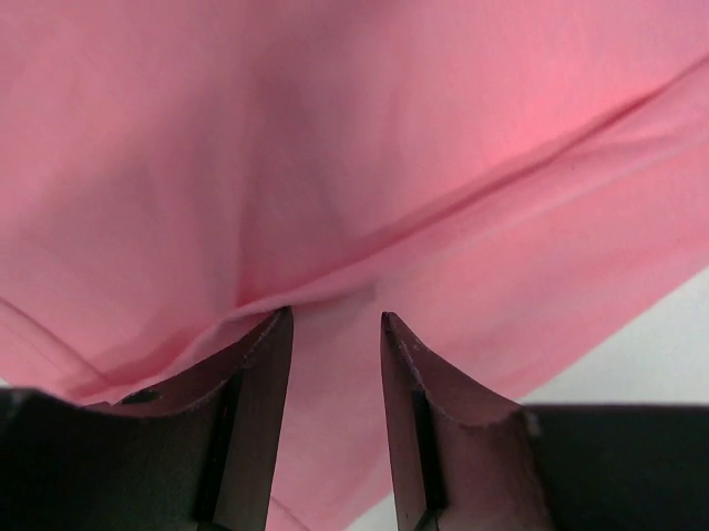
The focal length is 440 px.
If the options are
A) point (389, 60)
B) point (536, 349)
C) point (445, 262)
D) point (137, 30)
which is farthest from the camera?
point (536, 349)

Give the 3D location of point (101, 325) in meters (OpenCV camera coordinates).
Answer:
(-0.083, 0.019, 0.142)

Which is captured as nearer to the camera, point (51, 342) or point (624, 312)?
point (51, 342)

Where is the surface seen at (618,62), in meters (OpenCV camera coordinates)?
(0.100, -0.077, 0.161)

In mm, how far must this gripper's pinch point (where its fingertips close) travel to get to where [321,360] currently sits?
30

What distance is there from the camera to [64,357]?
0.142m

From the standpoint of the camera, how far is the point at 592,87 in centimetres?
16.2

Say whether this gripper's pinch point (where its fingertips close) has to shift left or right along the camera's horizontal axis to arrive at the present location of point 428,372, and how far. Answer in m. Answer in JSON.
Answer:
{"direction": "right", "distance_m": 0.022}

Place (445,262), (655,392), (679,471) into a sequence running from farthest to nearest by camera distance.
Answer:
1. (655,392)
2. (445,262)
3. (679,471)

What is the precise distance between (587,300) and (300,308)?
133 mm

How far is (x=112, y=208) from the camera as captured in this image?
0.426 feet

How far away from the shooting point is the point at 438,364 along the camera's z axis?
9.7 centimetres

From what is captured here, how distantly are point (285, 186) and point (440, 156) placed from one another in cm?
5.6

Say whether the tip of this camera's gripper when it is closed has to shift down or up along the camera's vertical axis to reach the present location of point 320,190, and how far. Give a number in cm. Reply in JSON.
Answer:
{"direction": "up", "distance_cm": 4.4}

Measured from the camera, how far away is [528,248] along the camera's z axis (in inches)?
7.12

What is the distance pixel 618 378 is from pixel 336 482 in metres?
0.161

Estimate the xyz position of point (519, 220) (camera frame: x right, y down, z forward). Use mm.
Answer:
(67, -19, 174)

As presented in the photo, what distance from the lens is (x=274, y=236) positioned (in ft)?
0.483

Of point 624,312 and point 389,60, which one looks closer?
point 389,60

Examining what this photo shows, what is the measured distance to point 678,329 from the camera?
0.761 feet

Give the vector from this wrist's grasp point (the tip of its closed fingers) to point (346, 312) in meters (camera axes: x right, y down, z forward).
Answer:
(0.003, -0.001, 0.018)

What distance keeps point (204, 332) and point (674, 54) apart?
0.678 feet

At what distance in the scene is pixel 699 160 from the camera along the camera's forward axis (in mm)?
189

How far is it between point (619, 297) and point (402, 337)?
0.474ft

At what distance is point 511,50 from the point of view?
14.7cm

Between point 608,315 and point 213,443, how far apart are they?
20.0cm
